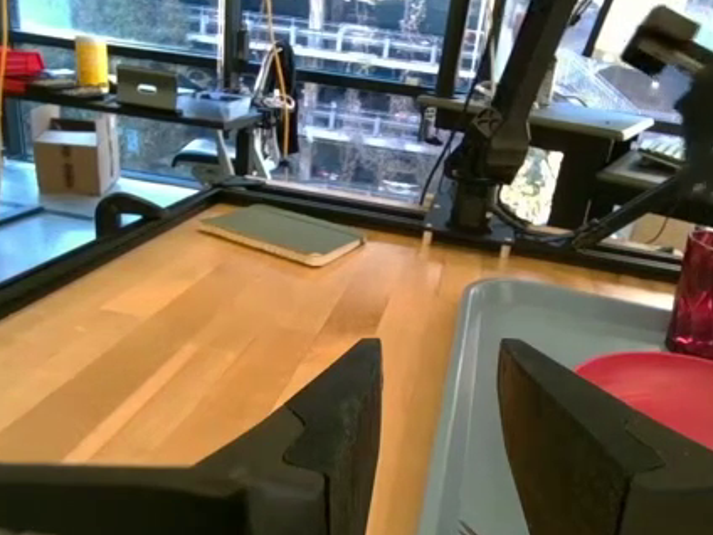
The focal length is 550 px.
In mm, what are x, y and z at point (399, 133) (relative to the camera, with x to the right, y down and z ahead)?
(260, -797, 3234)

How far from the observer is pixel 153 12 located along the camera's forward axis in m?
3.254

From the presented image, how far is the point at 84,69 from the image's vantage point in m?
2.255

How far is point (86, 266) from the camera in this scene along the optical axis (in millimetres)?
559

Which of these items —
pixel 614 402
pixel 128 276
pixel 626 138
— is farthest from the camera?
pixel 626 138

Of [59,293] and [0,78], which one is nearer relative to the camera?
[59,293]

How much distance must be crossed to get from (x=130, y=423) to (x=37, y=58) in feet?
8.216

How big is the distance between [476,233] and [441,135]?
2.153 feet

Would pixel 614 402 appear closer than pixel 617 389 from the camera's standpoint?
Yes

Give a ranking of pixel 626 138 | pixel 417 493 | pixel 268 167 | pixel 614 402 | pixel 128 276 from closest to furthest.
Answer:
pixel 614 402
pixel 417 493
pixel 128 276
pixel 626 138
pixel 268 167

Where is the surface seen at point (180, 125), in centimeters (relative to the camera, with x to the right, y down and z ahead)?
(-66.6, -54.2, 210.8)

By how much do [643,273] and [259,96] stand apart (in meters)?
2.259

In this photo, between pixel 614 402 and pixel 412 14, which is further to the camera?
pixel 412 14

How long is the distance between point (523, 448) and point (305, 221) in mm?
691

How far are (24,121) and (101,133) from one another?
670 mm

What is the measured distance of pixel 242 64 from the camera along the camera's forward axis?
332.1cm

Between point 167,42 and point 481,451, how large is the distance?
3509mm

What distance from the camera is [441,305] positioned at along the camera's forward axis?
56.9cm

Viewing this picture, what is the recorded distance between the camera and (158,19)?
3263mm

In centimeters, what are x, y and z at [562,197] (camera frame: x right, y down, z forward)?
(45.5, -15.4, 117.2)

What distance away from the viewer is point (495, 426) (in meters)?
0.384

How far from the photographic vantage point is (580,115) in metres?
1.230

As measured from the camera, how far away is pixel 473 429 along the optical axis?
14.94 inches
